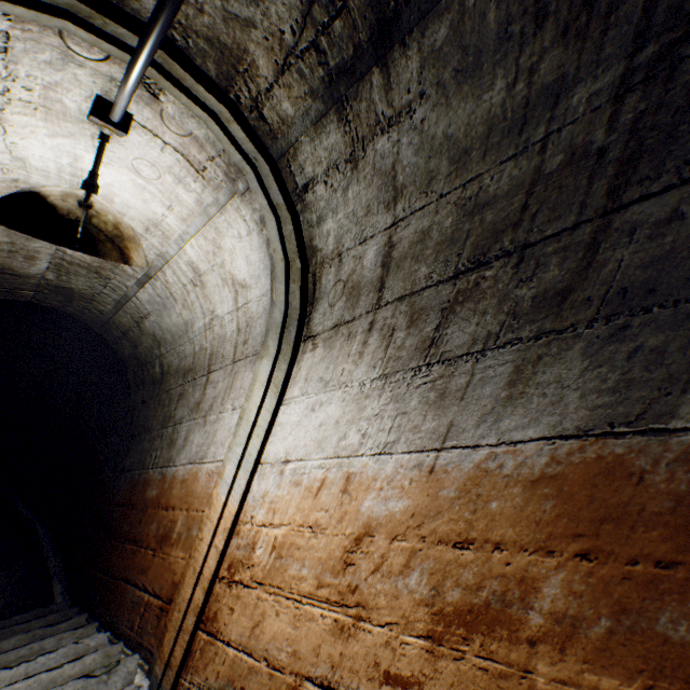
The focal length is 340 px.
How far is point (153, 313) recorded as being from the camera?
7.82 feet

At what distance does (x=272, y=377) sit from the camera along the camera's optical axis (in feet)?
5.63

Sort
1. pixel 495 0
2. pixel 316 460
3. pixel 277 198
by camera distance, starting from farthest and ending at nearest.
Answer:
pixel 316 460, pixel 277 198, pixel 495 0

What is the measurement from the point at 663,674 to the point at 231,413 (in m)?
1.86

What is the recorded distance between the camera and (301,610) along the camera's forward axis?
1.39m

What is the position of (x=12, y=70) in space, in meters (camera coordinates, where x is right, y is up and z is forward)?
(-1.01, 0.83, 1.05)

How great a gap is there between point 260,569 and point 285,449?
56cm

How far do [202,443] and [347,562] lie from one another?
1287 mm

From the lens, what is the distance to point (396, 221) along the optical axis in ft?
4.15

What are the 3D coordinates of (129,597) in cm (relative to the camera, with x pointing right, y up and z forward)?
(-156, -183, 250)

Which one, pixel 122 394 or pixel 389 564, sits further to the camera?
pixel 122 394

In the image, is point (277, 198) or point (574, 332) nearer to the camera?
point (574, 332)

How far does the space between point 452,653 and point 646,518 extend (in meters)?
0.65

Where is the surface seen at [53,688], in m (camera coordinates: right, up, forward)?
(-1.65, -1.95, 1.96)

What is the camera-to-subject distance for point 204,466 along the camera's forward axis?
6.90 feet

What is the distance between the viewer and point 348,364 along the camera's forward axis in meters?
1.44

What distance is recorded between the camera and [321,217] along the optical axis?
1409mm

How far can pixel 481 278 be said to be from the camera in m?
1.10

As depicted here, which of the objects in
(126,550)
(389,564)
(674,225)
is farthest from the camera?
(126,550)

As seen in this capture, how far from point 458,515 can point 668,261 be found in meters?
0.86

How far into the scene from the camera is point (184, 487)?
2.22 meters

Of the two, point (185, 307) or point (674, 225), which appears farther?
point (185, 307)

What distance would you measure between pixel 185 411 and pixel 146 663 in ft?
5.12
